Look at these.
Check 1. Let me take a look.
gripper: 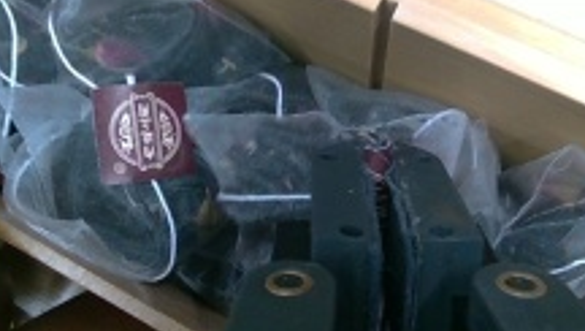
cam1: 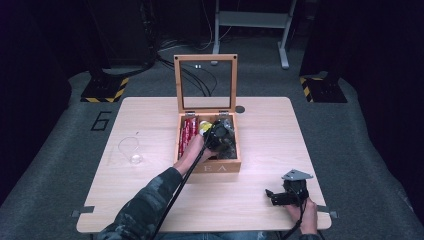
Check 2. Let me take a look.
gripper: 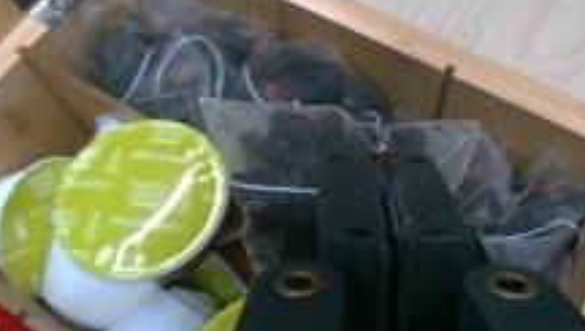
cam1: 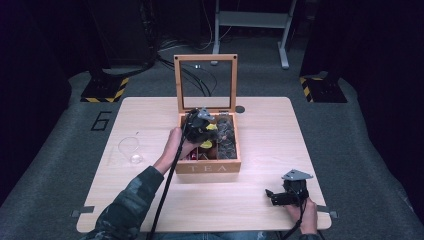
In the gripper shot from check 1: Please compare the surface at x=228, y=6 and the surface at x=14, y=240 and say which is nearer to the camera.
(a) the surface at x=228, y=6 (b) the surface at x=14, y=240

(b) the surface at x=14, y=240

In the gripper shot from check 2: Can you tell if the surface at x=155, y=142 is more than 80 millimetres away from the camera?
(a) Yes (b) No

(a) Yes

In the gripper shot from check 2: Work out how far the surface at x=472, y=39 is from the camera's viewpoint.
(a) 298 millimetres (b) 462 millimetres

(a) 298 millimetres

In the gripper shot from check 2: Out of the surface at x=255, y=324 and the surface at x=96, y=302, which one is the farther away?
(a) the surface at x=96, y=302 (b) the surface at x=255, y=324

(a) the surface at x=96, y=302

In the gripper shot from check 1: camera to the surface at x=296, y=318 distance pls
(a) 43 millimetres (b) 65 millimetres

(b) 65 millimetres

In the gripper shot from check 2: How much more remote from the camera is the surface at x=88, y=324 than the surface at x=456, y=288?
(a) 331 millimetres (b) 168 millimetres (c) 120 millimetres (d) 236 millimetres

(c) 120 millimetres

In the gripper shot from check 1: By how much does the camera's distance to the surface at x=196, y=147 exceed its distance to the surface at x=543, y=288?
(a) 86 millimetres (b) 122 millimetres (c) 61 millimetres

(c) 61 millimetres

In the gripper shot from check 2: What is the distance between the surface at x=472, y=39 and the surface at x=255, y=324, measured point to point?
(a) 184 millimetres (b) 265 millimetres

(b) 265 millimetres

